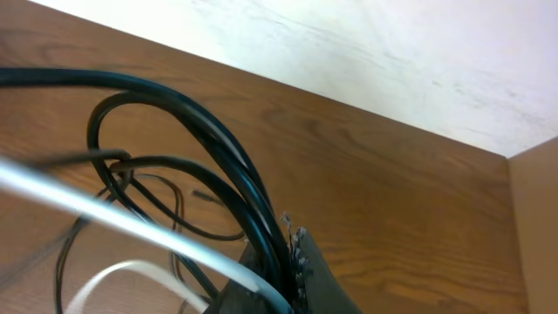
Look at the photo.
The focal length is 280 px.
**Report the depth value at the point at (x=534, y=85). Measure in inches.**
I'd say 18.3 in.

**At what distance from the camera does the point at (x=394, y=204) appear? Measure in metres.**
Around 0.541 m.

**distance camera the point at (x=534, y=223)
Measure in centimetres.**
Its depth is about 53.7 cm.

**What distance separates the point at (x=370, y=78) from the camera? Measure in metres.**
Maybe 0.536 m.

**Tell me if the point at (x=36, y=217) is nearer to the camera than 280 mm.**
no

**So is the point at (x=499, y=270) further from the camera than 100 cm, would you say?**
no

